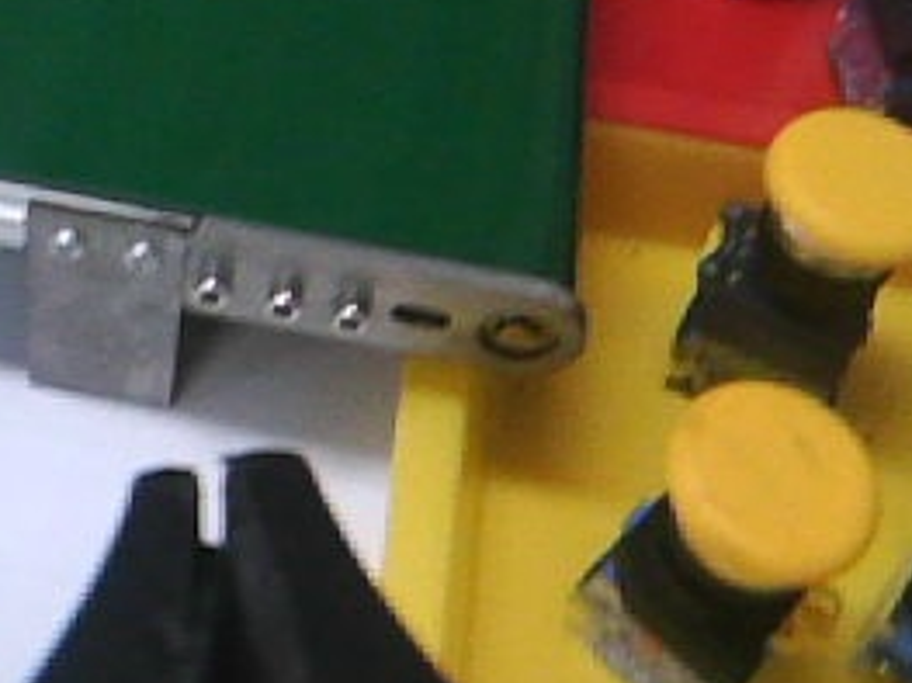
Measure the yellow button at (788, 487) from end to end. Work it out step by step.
Real size ≈ 3.7 cm
Endpoints: (670, 487), (875, 487)
Apparent size = 875 - 670 = 205 px
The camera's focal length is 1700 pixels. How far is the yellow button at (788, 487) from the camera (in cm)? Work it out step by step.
Depth = focal length × real size / apparent size = 1700 × 3.7 / 205 = 30.7 cm
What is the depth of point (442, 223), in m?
0.343
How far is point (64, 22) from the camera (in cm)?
36.9
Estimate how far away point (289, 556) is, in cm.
9.7
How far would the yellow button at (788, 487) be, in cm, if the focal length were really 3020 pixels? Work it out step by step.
Depth = focal length × real size / apparent size = 3020 × 3.7 / 205 = 54.5 cm
